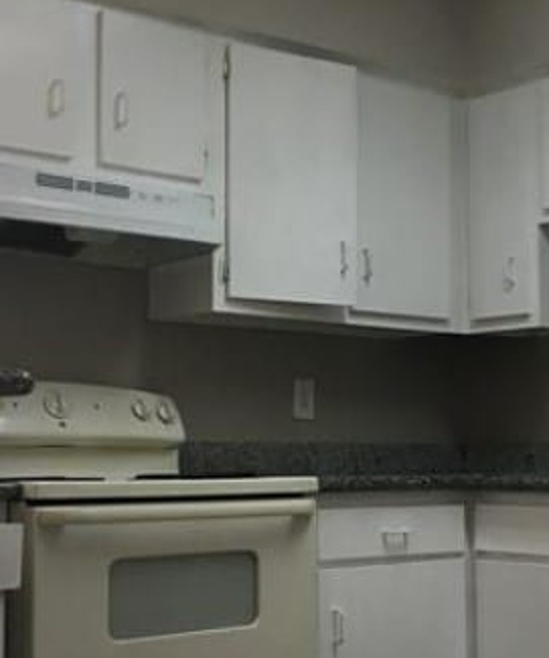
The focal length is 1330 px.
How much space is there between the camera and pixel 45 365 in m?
3.48

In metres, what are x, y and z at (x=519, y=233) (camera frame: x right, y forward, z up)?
(0.71, 3.84, 0.28)

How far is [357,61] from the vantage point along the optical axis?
3.88 meters

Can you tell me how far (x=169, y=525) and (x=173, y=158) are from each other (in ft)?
3.39

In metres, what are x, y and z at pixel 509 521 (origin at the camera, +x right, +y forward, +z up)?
(0.61, 3.38, -0.50)

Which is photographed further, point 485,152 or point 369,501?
point 485,152

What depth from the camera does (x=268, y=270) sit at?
355 cm

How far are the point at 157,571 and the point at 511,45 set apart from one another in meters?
1.99

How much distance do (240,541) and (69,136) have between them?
41.6 inches

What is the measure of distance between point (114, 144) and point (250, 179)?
1.31 ft

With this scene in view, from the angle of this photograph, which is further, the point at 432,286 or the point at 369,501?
the point at 432,286

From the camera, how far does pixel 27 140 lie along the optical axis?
3.18 metres

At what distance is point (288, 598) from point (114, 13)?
148cm

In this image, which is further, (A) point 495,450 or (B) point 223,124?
(A) point 495,450

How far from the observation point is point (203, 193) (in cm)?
347

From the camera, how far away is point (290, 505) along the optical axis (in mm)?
3011

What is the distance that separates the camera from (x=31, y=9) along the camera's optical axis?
323cm

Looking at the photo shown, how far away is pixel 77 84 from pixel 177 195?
0.34 metres

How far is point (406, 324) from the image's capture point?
3872 millimetres

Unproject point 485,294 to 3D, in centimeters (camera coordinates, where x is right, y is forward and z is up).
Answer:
(62, 393, 10)

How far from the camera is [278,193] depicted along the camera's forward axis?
360cm
